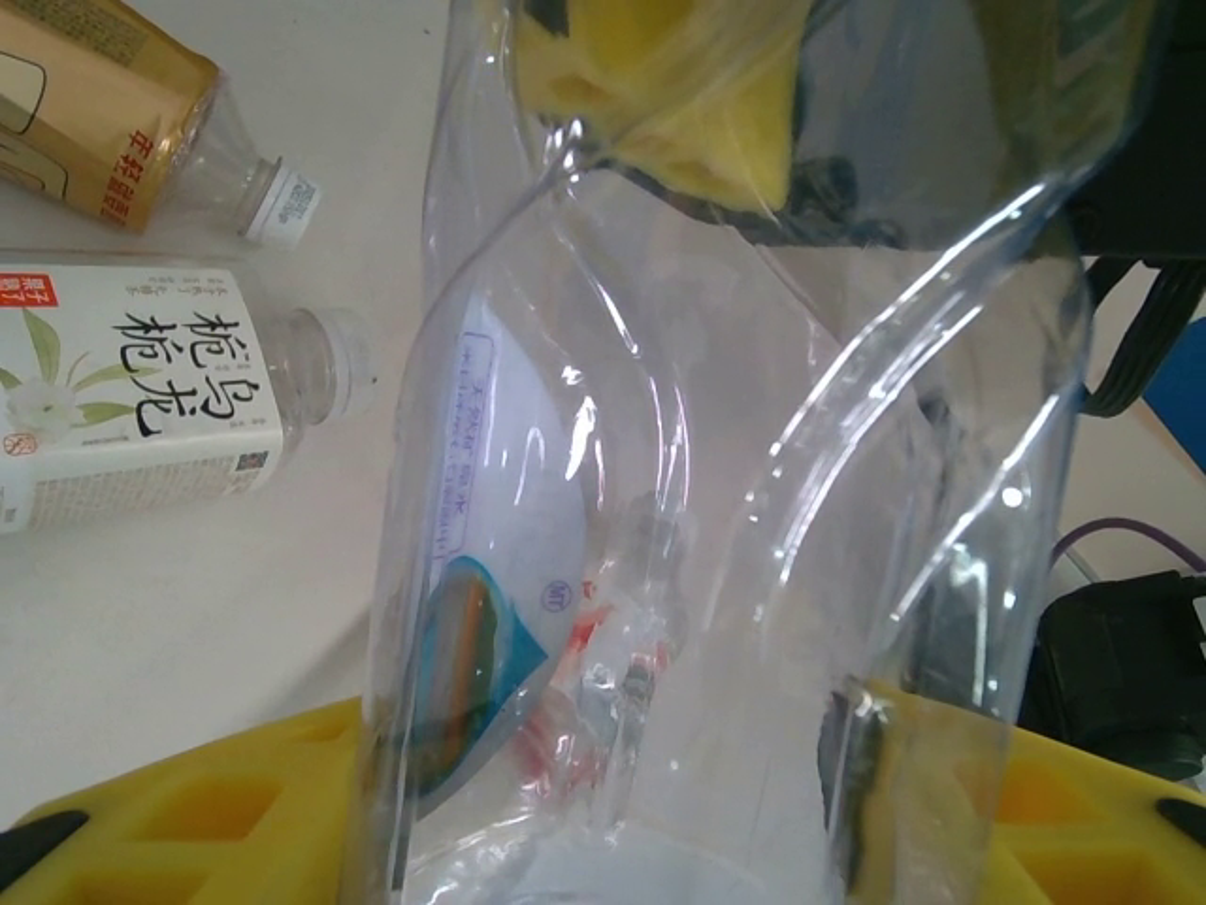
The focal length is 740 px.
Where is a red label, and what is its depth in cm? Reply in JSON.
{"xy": [23, 291], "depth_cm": 18.7}
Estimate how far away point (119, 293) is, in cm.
20.2
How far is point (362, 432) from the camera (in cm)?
28.7
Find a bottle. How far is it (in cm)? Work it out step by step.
Pixel: (157, 385)
Opposite edges: (188, 263), (188, 500)
Apparent span = 500 - 263 = 237 px
True span ~ 7.0 cm
Depth = focal length * true span / apparent span = 740 * 7.0 / 237 = 21.9 cm
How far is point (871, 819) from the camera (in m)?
0.075
